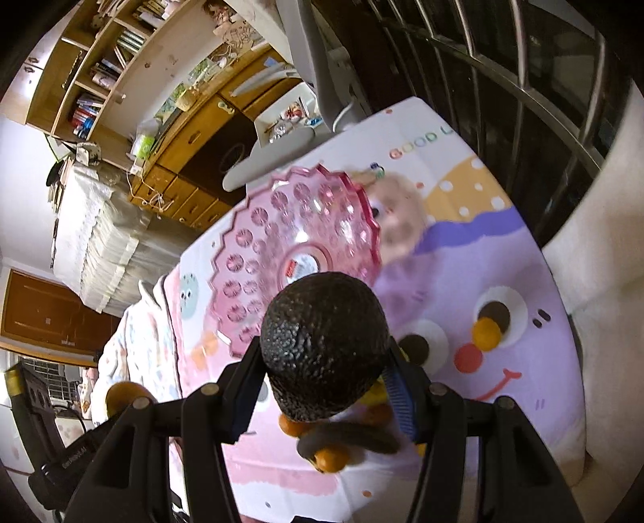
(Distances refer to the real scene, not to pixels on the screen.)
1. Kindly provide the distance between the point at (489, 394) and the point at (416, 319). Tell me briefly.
Estimated: 4.9 inches.
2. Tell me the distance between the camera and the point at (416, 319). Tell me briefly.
Around 10.4 inches.
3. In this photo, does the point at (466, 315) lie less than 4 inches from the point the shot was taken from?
no
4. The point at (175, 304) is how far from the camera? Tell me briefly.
I'd estimate 30.8 inches.
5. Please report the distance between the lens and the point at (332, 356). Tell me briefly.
Its depth is about 3.2 inches.
